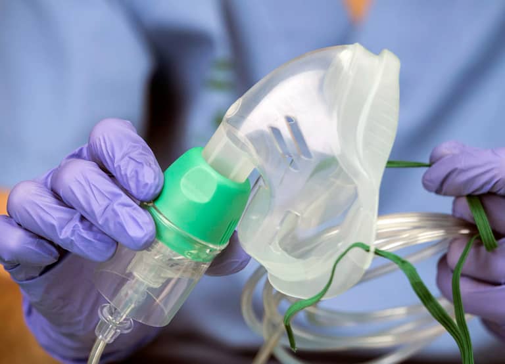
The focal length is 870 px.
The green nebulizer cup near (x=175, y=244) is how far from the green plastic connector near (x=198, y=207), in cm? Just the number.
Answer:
1.9
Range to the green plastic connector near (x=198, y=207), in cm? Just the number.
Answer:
34.8
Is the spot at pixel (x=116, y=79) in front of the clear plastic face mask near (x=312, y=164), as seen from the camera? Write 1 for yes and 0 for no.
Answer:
0
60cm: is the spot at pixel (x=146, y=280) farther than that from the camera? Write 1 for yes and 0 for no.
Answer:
0
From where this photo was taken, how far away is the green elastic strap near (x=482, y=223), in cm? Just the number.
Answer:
40.5
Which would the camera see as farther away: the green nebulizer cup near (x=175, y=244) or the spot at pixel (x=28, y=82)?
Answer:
spot at pixel (x=28, y=82)
